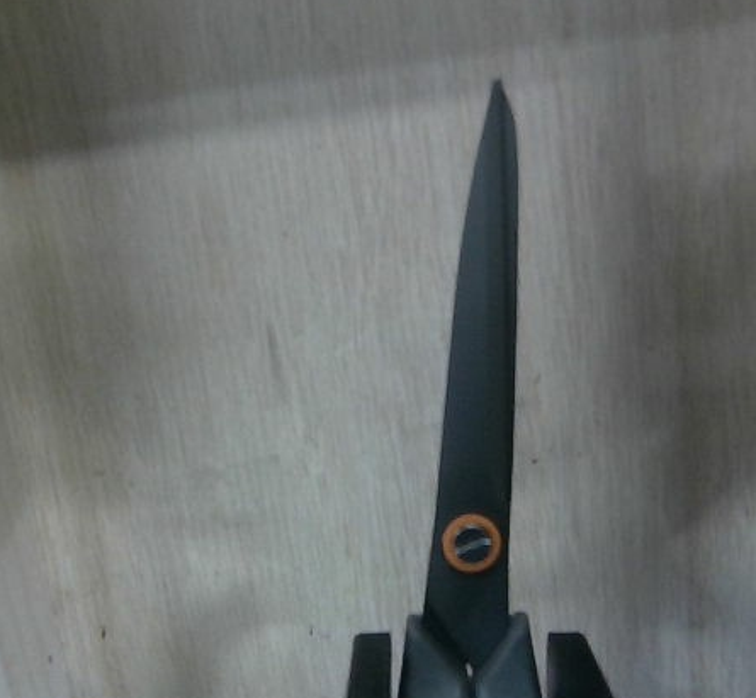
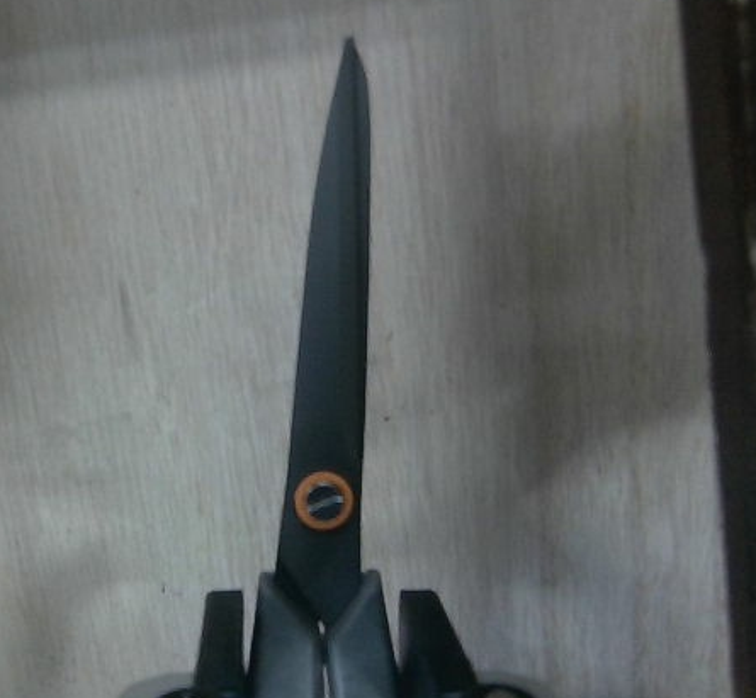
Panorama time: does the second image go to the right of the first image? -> yes
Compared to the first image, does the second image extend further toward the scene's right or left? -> right
